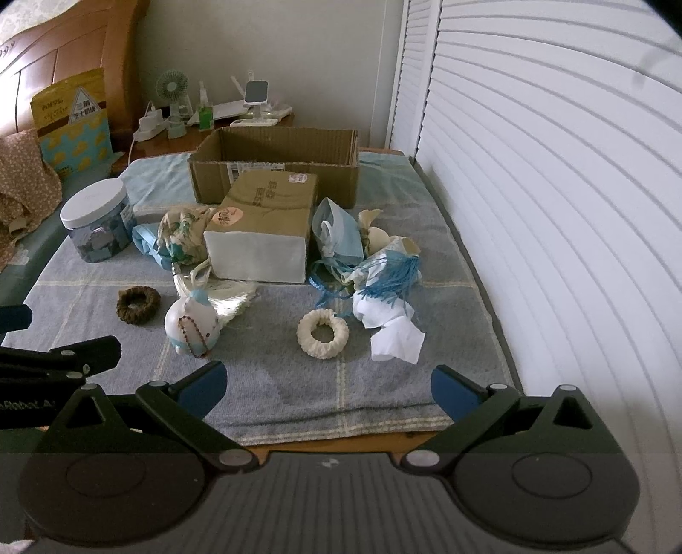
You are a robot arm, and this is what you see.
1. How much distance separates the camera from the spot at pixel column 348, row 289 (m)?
The camera is 0.300 m from the spot at pixel column 348, row 289.
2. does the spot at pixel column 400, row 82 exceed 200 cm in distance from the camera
no
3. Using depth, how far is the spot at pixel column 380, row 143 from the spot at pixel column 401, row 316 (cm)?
Close to 97.1 cm.
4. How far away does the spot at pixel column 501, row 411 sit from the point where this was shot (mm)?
Roughly 71 mm from the viewpoint.
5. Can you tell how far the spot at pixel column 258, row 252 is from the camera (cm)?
The spot at pixel column 258, row 252 sits about 28.3 cm away.
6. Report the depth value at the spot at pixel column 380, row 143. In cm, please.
103.2 cm from the camera.
